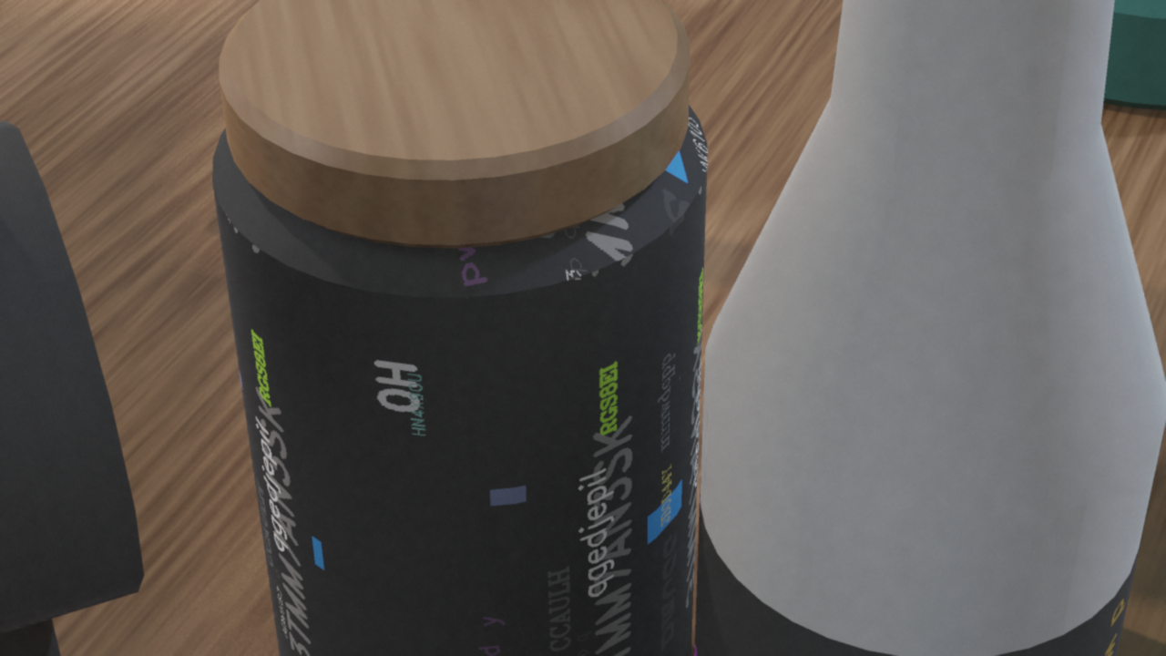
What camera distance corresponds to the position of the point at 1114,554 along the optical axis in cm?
26.2

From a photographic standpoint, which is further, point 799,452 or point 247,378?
point 247,378

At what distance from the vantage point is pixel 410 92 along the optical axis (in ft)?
0.989

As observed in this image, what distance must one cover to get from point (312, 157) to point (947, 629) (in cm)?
10.9

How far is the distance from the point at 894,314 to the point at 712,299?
0.895 feet

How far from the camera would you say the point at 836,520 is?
25.2 centimetres

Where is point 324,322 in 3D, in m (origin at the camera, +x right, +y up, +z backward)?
(-0.038, 0.001, -0.304)

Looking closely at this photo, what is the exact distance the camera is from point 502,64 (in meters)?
0.308

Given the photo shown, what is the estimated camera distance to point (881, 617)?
25.8 centimetres

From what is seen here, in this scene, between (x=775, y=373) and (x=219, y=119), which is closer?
(x=775, y=373)

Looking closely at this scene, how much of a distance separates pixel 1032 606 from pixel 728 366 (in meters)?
0.048

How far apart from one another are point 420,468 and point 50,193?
0.272m

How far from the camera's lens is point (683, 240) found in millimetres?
314

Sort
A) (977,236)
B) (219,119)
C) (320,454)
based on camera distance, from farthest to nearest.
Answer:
(219,119), (320,454), (977,236)

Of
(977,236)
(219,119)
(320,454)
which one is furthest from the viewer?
(219,119)

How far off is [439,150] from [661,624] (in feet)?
0.360

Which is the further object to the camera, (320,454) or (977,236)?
(320,454)

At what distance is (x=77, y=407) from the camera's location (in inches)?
9.41

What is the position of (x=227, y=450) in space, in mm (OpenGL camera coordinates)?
(-81, -28, -470)

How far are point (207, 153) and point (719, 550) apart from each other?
1.073 feet

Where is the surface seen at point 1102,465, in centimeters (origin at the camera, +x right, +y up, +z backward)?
(6.3, -1.7, -25.0)

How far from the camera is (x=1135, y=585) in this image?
1.420 ft

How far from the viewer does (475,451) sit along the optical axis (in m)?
0.313
